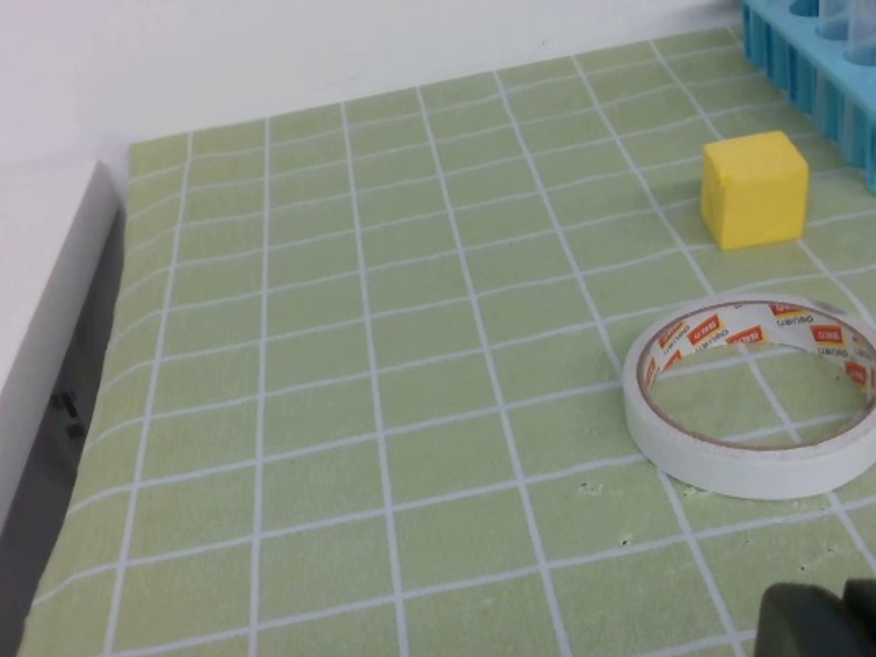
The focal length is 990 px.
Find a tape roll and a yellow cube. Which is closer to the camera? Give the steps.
Tape roll: at (814, 466), depth ~ 33.0 cm
Yellow cube: at (755, 175), depth ~ 43.3 cm
Compare the depths: 33.0 < 43.3
Closer: tape roll
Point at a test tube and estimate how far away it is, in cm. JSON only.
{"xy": [868, 33], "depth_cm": 48.3}
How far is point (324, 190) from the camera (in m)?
0.569
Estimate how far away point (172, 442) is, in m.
0.416
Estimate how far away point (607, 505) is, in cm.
34.8
